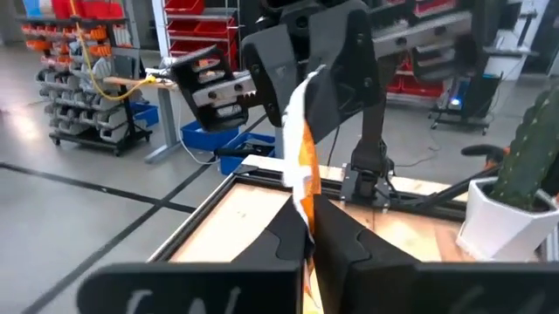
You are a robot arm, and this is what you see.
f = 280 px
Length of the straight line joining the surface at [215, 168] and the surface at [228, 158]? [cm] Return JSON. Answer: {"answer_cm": 25}
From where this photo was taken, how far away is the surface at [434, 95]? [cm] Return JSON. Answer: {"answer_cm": 422}
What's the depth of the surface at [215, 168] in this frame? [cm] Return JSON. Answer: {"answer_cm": 268}
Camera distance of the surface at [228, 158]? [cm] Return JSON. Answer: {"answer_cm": 251}
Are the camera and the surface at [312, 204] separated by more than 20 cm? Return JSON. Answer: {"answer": false}
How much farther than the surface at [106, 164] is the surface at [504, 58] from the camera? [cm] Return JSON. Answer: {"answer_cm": 74}
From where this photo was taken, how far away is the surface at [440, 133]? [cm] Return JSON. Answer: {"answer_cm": 357}
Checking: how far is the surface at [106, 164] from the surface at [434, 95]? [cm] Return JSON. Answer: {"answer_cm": 438}
